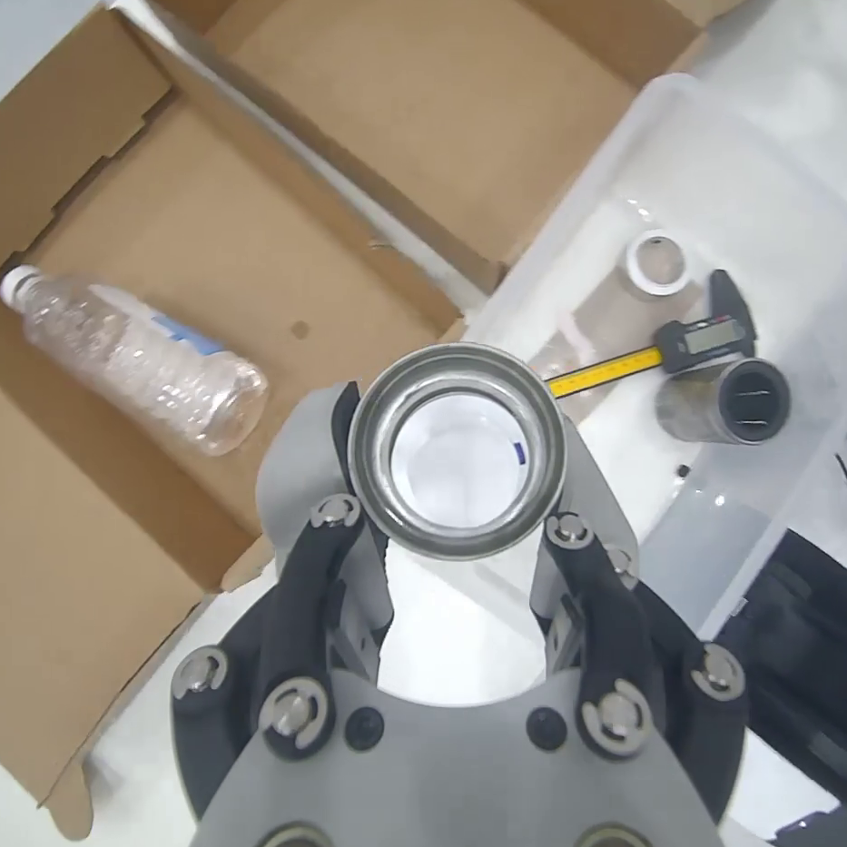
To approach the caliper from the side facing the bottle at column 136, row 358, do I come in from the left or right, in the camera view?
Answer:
left
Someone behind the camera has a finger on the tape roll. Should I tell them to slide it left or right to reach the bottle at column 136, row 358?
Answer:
left
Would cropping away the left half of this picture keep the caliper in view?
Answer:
yes
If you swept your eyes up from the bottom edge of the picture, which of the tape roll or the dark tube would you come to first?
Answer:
the dark tube
